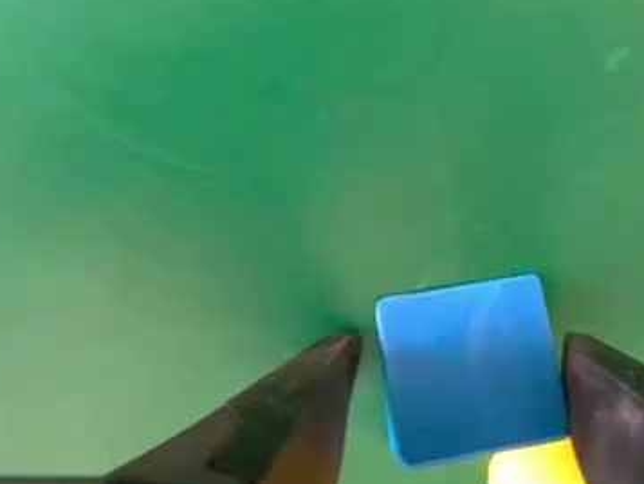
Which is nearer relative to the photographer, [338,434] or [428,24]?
[428,24]

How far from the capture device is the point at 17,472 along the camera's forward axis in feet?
0.355

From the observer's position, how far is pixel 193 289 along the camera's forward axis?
0.087 metres

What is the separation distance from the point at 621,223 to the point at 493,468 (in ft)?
0.177

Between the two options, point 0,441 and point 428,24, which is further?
point 0,441

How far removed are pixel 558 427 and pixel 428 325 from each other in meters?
0.026

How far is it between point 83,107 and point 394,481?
0.289 feet

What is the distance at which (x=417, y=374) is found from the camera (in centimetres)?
8.8

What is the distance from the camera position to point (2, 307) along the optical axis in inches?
3.46

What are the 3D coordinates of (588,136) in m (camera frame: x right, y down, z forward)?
(0.036, -0.014, 0.075)

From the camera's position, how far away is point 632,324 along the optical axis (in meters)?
0.094

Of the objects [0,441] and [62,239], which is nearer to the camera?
[62,239]

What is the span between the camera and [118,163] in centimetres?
7.6

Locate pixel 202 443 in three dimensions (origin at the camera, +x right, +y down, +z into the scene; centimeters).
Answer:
(-1.3, 2.2, 6.7)

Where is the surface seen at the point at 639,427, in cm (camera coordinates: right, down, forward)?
(4.2, 2.4, 7.1)

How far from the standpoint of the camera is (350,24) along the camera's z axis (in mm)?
67

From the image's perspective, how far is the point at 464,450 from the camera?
8.8cm

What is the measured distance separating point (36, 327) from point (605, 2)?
0.088 m

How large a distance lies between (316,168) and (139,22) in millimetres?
26

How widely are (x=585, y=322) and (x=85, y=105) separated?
0.263 ft

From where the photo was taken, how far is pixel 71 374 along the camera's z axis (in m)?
0.096
